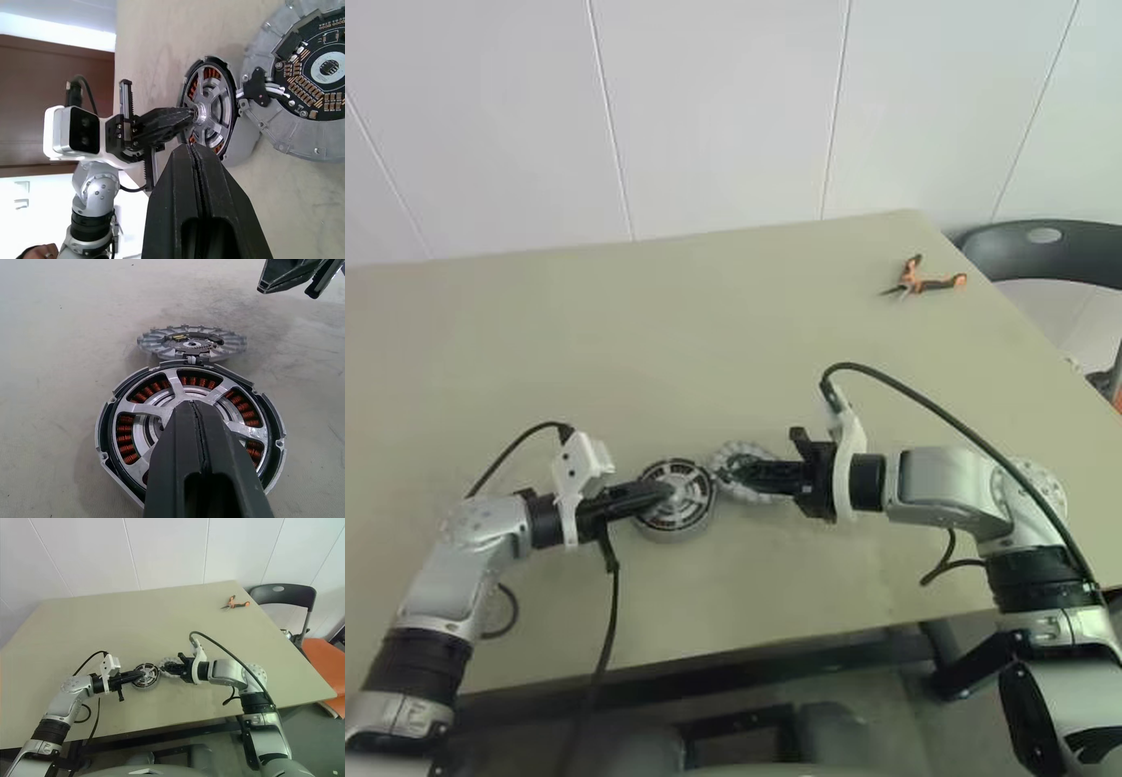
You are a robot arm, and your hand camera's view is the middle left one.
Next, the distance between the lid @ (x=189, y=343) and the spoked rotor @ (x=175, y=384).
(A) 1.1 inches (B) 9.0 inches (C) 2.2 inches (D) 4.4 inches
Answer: C
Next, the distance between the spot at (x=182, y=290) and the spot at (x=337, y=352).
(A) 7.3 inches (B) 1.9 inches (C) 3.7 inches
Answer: A
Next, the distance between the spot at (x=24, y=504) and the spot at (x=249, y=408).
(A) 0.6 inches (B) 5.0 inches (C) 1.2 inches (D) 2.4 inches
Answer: B
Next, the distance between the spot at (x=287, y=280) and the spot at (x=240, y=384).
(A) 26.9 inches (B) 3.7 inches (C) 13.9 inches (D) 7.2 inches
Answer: B
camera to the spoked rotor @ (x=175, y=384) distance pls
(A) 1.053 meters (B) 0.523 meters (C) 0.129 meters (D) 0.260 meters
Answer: C
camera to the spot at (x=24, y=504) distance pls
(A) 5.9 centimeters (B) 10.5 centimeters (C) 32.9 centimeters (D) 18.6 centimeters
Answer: B
